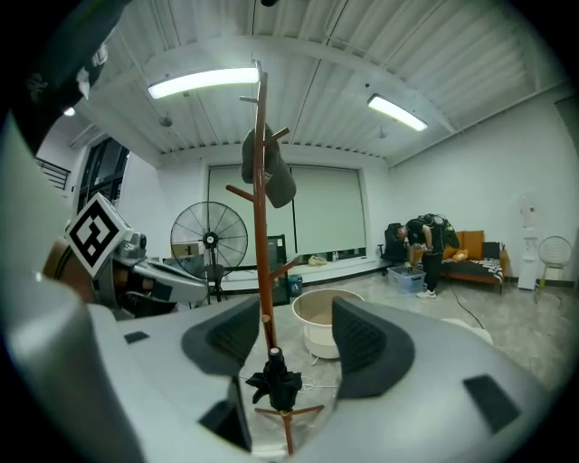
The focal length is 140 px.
Tell me if pixel column 276, row 110 is farther away than pixel column 259, row 177.
=> yes
Distance to pixel column 223, row 266 exceeds distance to pixel column 261, row 165 by how much in feet? Leave out the unit.
=> 3.4
I'm trying to figure out if pixel column 271, row 250 or pixel column 307, row 259 is closer to the camera. Which?
=> pixel column 271, row 250
How far does the camera sit from pixel column 370, row 127 in feet? Leave out the unit.
=> 6.6
Quick check: how far is pixel column 307, row 259 from pixel column 370, row 127 in feet? Leave out the unit.
=> 9.8
How much is the distance from pixel column 223, row 266 to pixel column 261, row 165 in feet? Leave out the unit.
=> 4.5
